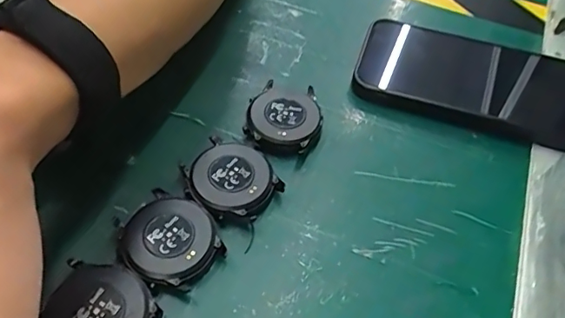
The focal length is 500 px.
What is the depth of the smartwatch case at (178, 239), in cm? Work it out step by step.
Edge pixels: (135, 211), (208, 270)
Real span ≈ 4.6 cm
Apparent span = √((208 − 135)² + (270 − 211)²) = 94 px
Depth = focal length × real span ÷ apparent span = 500 × 4.6 ÷ 94 = 24.5 cm
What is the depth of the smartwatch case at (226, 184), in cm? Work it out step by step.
Edge pixels: (202, 151), (263, 212)
Real span ≈ 4.6 cm
Apparent span = √((263 − 202)² + (212 − 151)²) = 86 px
Depth = focal length × real span ÷ apparent span = 500 × 4.6 ÷ 86 = 26.7 cm
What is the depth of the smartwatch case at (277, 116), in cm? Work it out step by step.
Edge pixels: (245, 116), (322, 116)
Real span ≈ 4.6 cm
Apparent span = 322 − 245 = 77 px
Depth = focal length × real span ÷ apparent span = 500 × 4.6 ÷ 77 = 29.9 cm
